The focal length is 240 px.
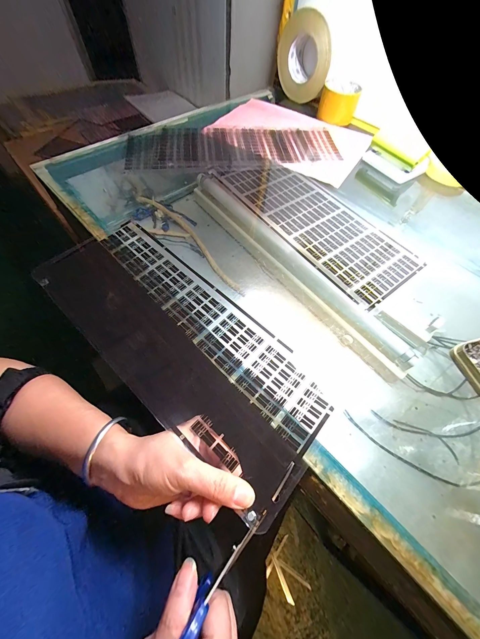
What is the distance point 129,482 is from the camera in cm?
18.9

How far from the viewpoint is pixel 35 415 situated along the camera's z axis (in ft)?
0.722

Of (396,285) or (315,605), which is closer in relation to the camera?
(396,285)

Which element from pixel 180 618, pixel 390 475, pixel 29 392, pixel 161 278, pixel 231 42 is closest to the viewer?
pixel 180 618

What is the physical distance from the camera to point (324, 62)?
1.637 feet

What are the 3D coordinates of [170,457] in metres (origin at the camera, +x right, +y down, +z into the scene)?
(-0.056, 0.110, 0.189)

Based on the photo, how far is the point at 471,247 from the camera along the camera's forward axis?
0.561 metres

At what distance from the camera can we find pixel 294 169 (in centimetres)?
43.9

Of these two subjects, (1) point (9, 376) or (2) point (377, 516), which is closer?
(2) point (377, 516)

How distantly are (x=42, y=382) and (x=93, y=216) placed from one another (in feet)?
0.795

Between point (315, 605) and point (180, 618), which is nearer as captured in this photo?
point (180, 618)

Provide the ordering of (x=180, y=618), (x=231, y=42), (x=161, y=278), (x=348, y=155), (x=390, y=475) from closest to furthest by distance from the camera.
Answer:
(x=180, y=618)
(x=161, y=278)
(x=390, y=475)
(x=348, y=155)
(x=231, y=42)

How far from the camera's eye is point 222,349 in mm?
260

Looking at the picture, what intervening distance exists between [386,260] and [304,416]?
0.849 ft

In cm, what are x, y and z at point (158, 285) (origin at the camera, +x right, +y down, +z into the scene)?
(-10.1, -4.2, 29.7)

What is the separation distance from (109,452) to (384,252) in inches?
16.27

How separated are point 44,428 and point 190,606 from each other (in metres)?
0.183

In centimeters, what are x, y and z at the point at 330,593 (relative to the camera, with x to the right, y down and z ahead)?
(27.6, 84.2, 72.8)

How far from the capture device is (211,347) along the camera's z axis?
0.261 metres

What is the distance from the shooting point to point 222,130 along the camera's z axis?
1.581 ft

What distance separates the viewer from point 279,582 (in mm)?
729

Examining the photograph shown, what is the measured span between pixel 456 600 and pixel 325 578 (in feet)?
2.695

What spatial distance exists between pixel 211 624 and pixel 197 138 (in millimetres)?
653
